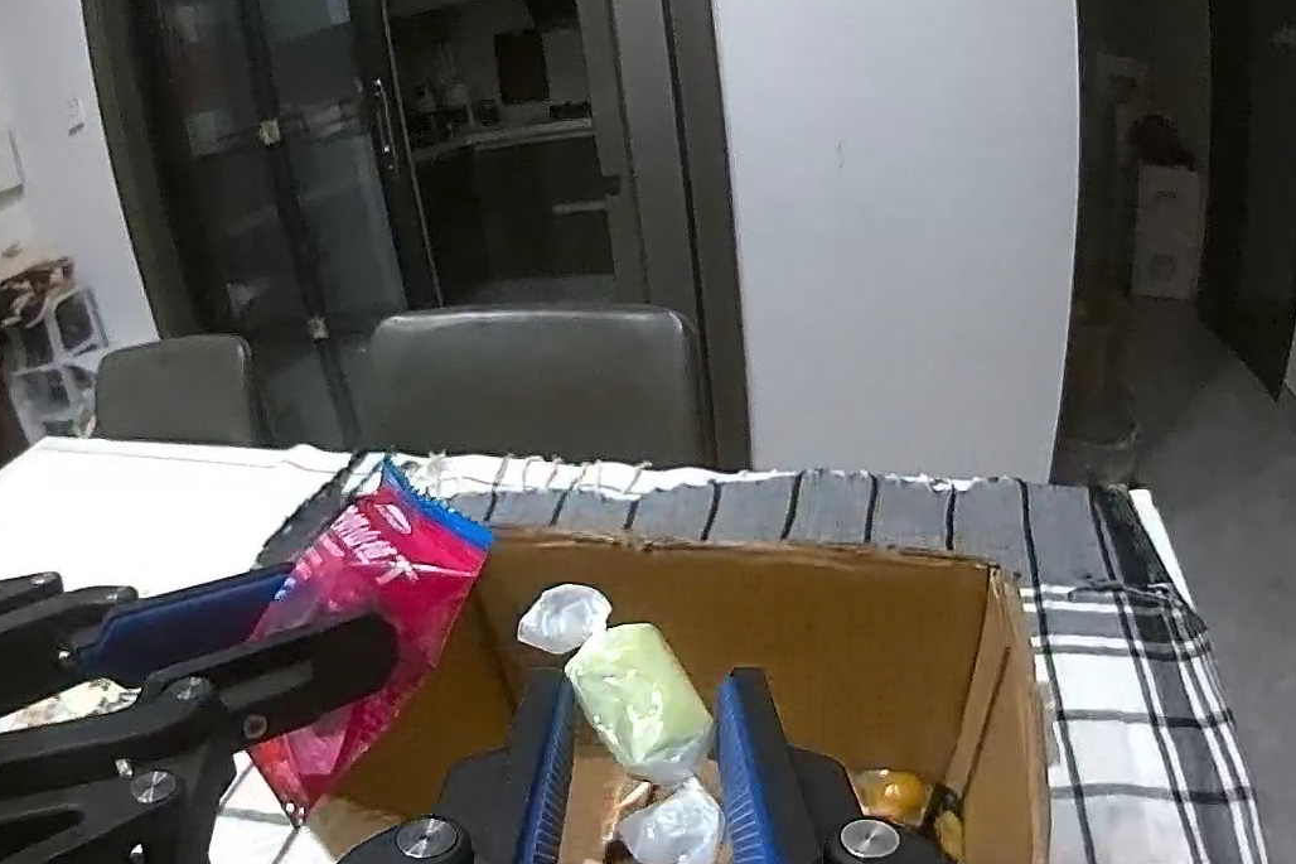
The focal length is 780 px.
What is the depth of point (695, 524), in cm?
58.5
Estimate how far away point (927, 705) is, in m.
0.31
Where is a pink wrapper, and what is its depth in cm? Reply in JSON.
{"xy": [397, 555], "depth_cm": 15.1}
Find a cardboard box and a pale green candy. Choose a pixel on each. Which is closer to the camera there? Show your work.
Cardboard box: at (895, 657), depth ≈ 30.5 cm
Pale green candy: at (629, 680), depth ≈ 12.2 cm
Comparison: 12.2 < 30.5
Answer: pale green candy
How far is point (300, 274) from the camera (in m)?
1.74
